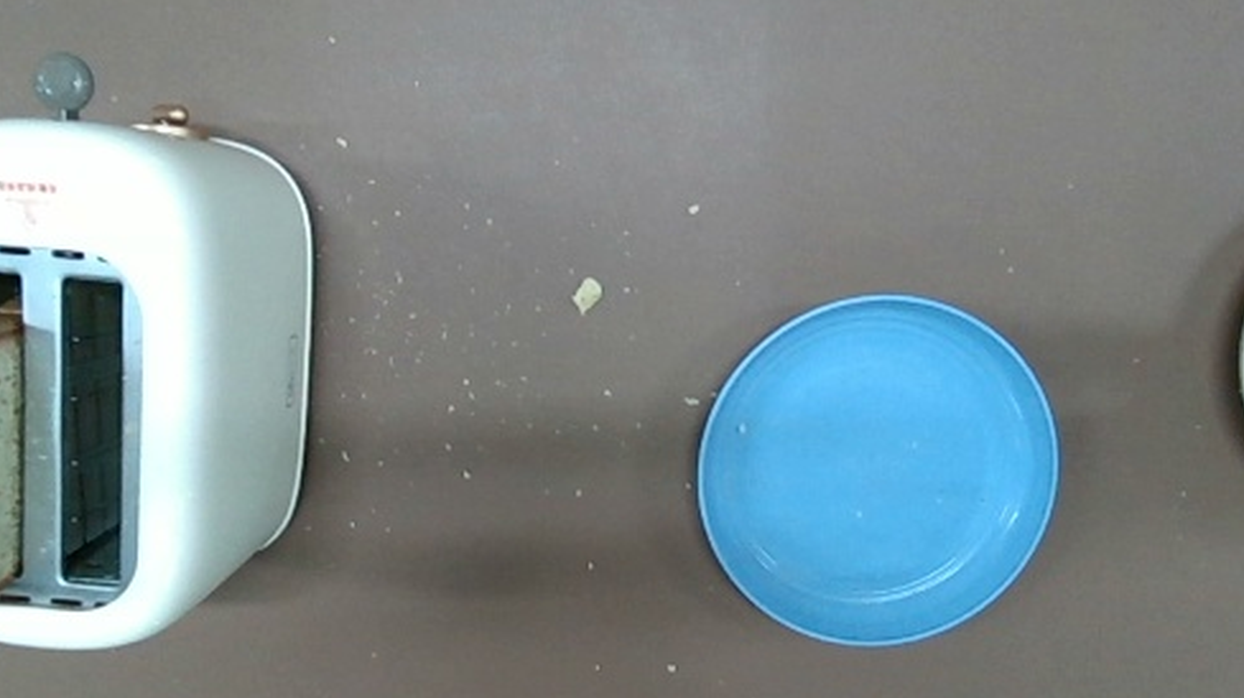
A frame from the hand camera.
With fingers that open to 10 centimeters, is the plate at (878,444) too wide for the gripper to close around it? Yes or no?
yes
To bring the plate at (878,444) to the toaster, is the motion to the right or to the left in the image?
left
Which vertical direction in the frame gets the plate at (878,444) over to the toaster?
up
